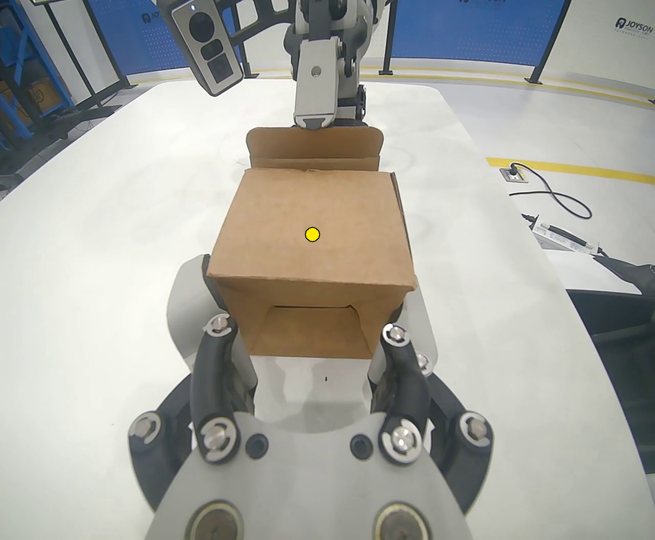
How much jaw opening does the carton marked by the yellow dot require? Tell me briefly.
Approximately 80 mm.

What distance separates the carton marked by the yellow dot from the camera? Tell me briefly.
Close to 104 mm.

